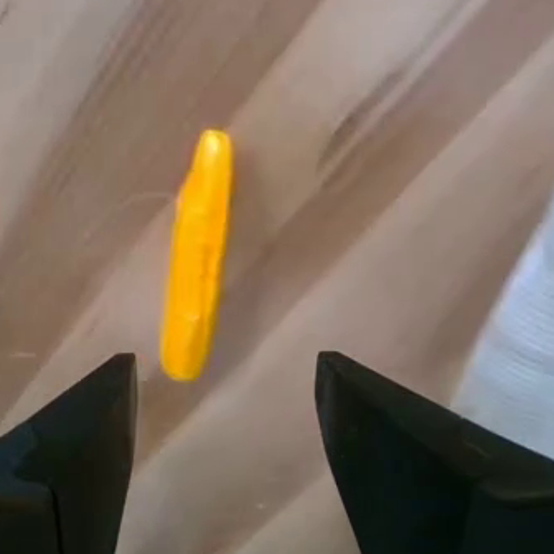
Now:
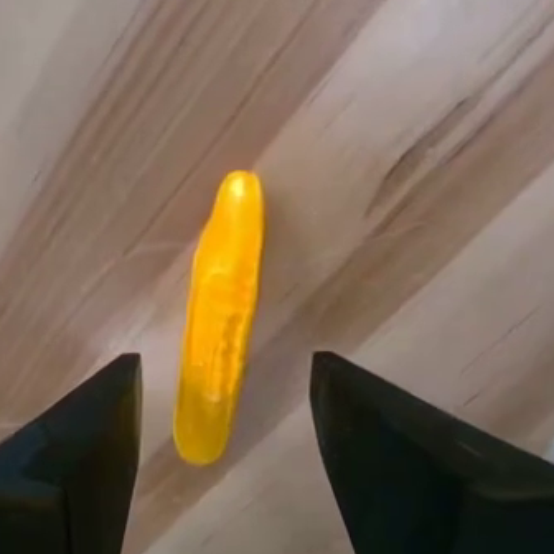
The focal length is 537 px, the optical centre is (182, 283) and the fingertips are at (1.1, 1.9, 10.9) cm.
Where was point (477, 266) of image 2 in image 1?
[410, 211]
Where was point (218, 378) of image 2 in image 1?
[197, 300]
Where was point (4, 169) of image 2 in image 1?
[23, 130]
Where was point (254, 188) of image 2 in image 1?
[226, 144]
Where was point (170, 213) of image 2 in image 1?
[158, 168]
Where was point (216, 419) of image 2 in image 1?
[197, 336]
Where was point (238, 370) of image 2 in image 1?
[214, 292]
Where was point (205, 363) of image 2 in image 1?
[186, 288]
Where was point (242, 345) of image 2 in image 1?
[217, 272]
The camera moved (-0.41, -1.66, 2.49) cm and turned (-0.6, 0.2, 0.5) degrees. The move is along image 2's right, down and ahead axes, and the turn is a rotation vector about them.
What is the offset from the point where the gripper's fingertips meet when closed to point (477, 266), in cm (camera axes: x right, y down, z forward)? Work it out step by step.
Same point in image 1: (410, 211)
Lens distortion: small
Corrected for the turn = (410, 211) rotated by (0.6, -0.2, -0.5) degrees = (407, 203)
Shift in x = 407 - 477 = -70 px
Pixels from centre = 407 - 182 = 225 px
Depth = (focal length * move right - pixels from centre * move ahead) / shift = (537 * (-0.41) - 225 * 2.49) / (-70) = (-220.17 - 560.25) / (-70) = -780.42 / (-70) = 11.1 cm
Right of the camera = (x - centre x) * depth / focal length = (477 - 182) * 11.1 / 537 = 6.1 cm
Down from the camera = (y - centre y) * depth / focal length = (266 - 283) * 11.1 / 537 = -0.4 cm
Offset = (right, down, depth) - fingertips = (6.1, -0.4, 11.1) - (1.1, 1.9, 10.9) = (5.0, -2.3, 0.2) cm
Between the fingers? no
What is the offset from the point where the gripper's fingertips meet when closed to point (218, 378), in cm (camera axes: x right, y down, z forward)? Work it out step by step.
Same point in image 1: (197, 300)
Lens distortion: small
Corrected for the turn = (197, 300) rotated by (0.6, -0.2, -0.5) degrees = (195, 294)
Shift in y = 294 - 378 = -84 px
Pixels from centre = 294 - 283 = 11 px
Depth = (focal length * move down - pixels from centre * move ahead) / shift = (537 * (-1.66) - 11 * 2.49) / (-84) = (-891.42 - 27.39) / (-84) = -918.81 / (-84) = 10.9 cm
Right of the camera = (x - centre x) * depth / focal length = (218 - 182) * 10.9 / 537 = 0.7 cm
Down from the camera = (y - centre y) * depth / focal length = (378 - 283) * 10.9 / 537 = 1.9 cm
Offset = (right, down, depth) - fingertips = (0.7, 1.9, 10.9) - (1.1, 1.9, 10.9) = (-0.4, 0.0, 0.0) cm
Between the fingers? yes
